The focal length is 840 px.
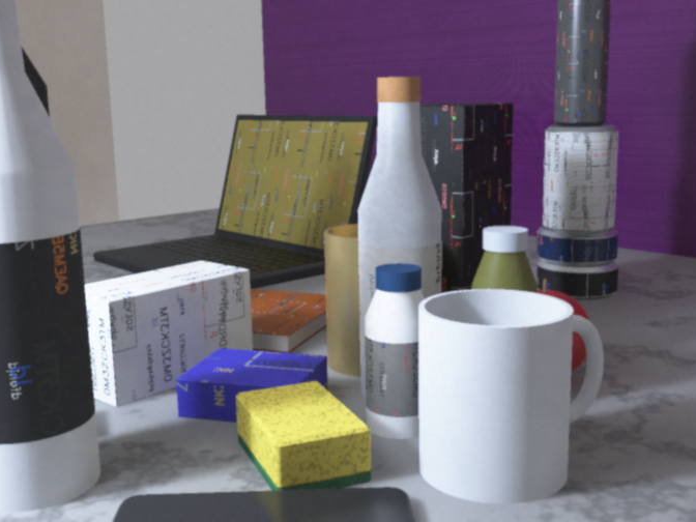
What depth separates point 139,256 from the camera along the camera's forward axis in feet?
3.666

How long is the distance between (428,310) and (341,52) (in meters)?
1.109

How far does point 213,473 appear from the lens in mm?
501

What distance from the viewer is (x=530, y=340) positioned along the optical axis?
1.453 feet

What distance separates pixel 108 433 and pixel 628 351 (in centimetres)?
43.1

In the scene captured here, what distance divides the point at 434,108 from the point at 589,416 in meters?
0.267

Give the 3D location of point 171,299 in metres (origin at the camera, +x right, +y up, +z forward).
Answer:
(-0.134, -0.030, 0.635)

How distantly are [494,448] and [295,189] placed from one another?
2.436ft

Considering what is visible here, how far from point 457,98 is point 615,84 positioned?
0.912 ft

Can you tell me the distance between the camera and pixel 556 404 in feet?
1.510

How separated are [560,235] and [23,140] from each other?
0.605 metres

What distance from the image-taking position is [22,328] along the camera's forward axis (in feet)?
1.442

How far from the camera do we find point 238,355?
631 millimetres

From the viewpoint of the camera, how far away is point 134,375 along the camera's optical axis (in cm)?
61.7

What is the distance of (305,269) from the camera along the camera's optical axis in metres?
1.018

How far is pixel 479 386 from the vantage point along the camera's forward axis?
0.449 m

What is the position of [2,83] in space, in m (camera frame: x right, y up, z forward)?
(-0.180, 0.093, 0.433)

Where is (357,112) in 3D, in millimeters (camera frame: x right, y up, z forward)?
(18, 269, 1520)
